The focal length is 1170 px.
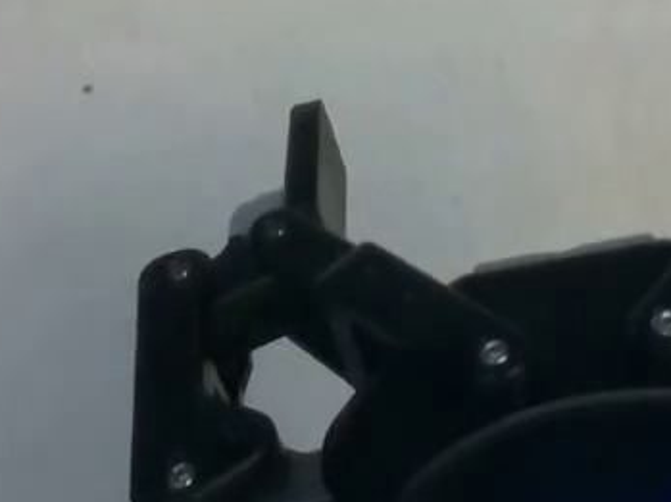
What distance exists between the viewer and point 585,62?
40.2cm

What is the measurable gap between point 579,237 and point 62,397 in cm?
19.4

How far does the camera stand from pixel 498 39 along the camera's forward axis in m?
0.40

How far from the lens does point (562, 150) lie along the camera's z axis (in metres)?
0.41

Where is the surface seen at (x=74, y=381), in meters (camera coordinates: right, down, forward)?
(-0.093, 0.047, 0.418)

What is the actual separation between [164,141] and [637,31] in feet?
0.54

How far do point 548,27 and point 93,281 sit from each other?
180mm

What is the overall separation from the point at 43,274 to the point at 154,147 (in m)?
0.06

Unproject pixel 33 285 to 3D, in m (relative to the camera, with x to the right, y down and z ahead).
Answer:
(-0.105, 0.012, 0.408)

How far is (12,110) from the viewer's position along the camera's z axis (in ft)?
1.28

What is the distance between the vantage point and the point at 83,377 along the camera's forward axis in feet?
1.37

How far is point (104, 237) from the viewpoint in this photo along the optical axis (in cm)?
40.5

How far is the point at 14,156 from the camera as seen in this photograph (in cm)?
39.5

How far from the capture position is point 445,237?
0.41m

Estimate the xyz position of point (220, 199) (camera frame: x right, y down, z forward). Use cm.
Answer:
(-4.0, -1.8, 40.5)

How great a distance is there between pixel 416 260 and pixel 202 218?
77 millimetres

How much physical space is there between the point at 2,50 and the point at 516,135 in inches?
6.90

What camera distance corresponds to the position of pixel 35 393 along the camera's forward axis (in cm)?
41.8
